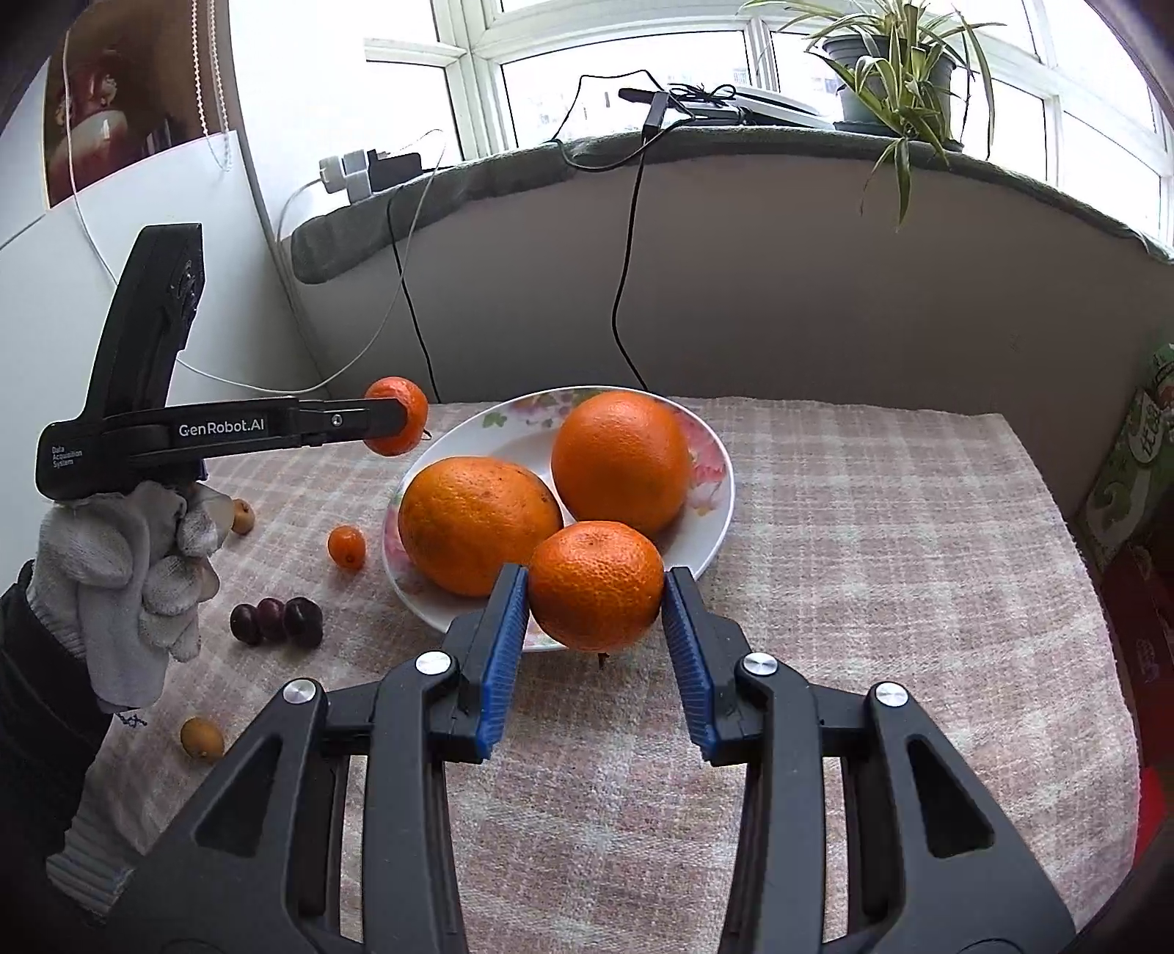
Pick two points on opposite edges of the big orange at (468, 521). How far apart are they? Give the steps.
Actual size ≈ 6.2 cm
Endpoints: (420, 570), (523, 467)
Size in pixels = √((523 - 420)² + (570 - 467)²) = 146 px
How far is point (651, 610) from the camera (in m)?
0.106
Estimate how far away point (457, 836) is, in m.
0.119
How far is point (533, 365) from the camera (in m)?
0.475
